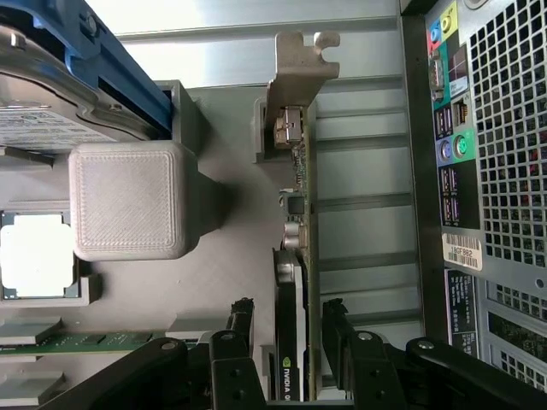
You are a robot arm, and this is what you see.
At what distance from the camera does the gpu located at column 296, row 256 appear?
Roughly 153 mm.

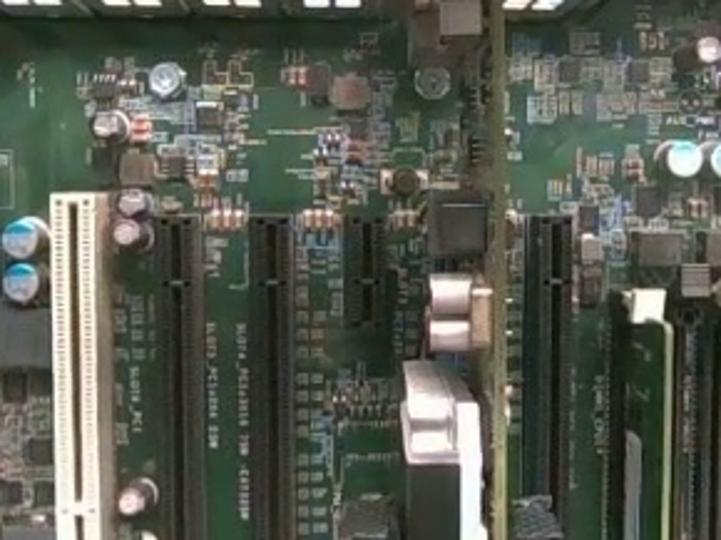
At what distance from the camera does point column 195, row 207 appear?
Roughly 218 mm.

